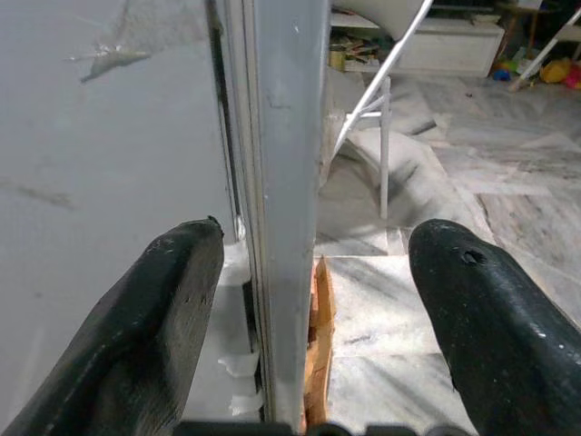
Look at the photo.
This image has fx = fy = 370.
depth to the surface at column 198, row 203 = 15.2 cm
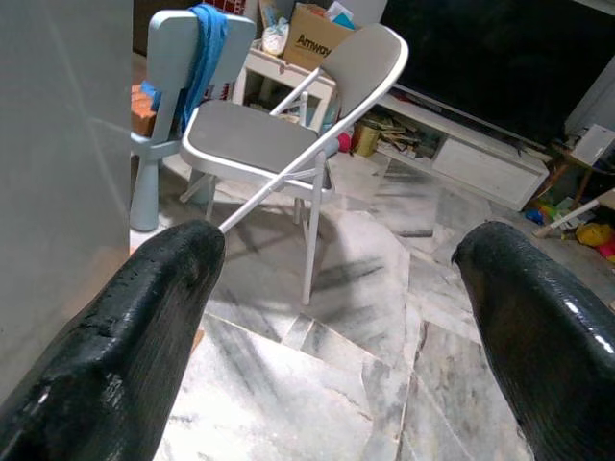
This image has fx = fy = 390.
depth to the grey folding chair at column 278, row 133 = 107.4 cm
